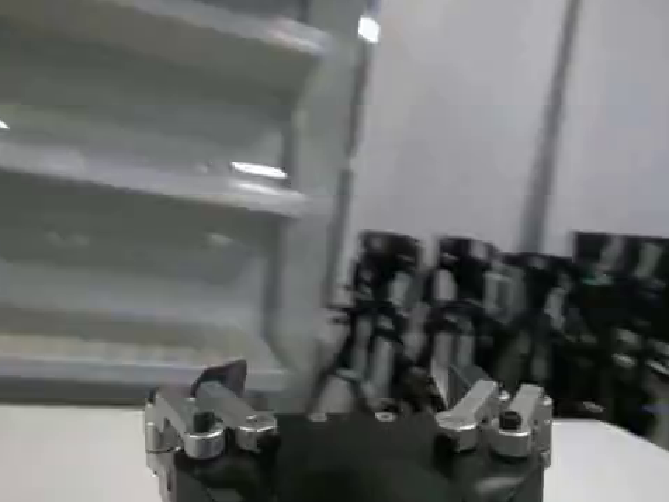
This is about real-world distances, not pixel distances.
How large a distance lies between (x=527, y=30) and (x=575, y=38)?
0.785 feet

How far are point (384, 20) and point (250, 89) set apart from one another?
624 mm

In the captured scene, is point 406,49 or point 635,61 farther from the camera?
point 635,61

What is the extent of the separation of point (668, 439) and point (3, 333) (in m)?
1.725

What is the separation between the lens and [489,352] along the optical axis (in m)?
1.426

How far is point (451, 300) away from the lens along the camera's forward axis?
1304mm

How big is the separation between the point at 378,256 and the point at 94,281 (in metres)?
0.727

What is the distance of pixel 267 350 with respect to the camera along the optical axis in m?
1.117

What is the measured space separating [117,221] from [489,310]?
1.159 m

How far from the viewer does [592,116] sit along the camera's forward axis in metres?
1.995

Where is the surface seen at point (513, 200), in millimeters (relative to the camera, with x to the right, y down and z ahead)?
(714, -202, 1886)

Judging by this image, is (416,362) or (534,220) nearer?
(416,362)

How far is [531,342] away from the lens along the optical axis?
1372 mm

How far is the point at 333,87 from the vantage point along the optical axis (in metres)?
1.017

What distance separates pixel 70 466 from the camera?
0.391 metres

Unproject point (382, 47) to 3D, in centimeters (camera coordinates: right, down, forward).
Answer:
(16.7, -71.0, 163.2)

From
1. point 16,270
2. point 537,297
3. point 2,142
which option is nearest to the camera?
point 2,142

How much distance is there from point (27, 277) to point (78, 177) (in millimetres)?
449

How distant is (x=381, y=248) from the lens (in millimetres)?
1159

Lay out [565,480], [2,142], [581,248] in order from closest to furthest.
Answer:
[565,480] → [2,142] → [581,248]

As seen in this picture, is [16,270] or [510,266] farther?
[510,266]

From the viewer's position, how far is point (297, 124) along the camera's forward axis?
1294 mm

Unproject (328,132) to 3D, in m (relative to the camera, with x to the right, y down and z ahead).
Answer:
(-0.015, -0.252, 0.996)
